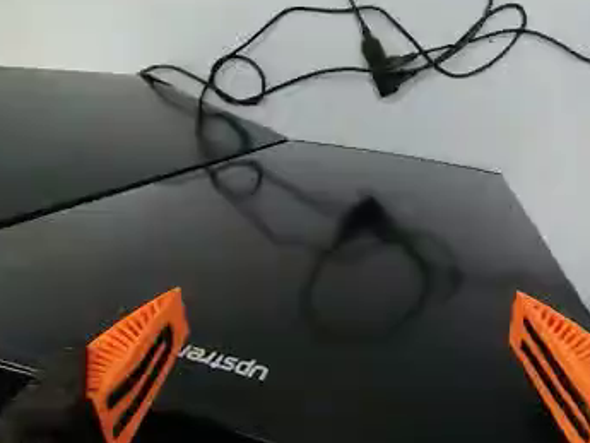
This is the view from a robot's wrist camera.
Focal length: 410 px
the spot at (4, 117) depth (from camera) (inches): 21
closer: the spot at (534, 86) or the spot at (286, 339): spot at (286, 339)
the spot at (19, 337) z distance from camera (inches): 9
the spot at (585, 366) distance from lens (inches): 5
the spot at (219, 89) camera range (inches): 39
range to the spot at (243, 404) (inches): 7
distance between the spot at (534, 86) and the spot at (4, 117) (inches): 34
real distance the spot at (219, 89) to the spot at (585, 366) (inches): 38
